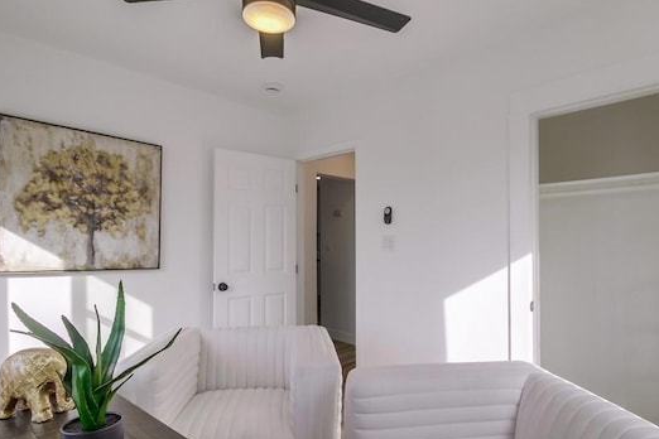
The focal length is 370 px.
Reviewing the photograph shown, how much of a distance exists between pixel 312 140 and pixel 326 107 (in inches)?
12.7

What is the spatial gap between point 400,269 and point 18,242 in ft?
7.97

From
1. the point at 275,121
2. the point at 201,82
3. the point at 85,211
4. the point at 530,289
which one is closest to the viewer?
the point at 530,289

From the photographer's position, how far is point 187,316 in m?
2.98

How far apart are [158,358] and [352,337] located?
3568 millimetres

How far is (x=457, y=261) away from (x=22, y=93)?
2.92 m

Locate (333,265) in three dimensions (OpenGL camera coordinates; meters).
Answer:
(0.07, -0.65, -5.18)

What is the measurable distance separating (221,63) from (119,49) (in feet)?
2.08

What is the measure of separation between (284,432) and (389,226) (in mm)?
1639

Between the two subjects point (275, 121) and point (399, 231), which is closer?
point (399, 231)

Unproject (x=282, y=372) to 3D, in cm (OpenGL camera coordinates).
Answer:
(-26, -85, -204)

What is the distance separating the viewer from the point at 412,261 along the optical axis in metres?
2.64

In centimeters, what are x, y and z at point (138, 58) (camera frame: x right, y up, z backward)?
(-130, 109, -260)

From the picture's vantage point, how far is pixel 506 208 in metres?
2.20

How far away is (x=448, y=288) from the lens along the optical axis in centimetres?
243

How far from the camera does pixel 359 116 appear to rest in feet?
10.1

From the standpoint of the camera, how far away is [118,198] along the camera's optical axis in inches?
105

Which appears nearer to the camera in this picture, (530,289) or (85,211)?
(530,289)

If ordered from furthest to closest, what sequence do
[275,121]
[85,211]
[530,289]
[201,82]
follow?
[275,121] > [201,82] > [85,211] > [530,289]

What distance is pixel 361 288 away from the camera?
2.93 meters

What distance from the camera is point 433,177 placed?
2568 mm

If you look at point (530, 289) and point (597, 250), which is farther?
point (597, 250)

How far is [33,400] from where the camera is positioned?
3.70ft
